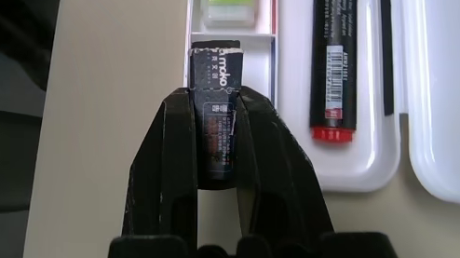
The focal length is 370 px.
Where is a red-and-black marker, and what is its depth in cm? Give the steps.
Location: (332, 118)
Edges: (313, 4), (355, 4)
Size in pixels = 355 − 313 = 42 px
True size ≈ 1.6 cm
Distance from the camera = focal length × true size ÷ size in pixels = 370 × 1.6 ÷ 42 = 14.1 cm
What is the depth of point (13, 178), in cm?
32.2
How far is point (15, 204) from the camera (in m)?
0.327
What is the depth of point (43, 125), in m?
0.172
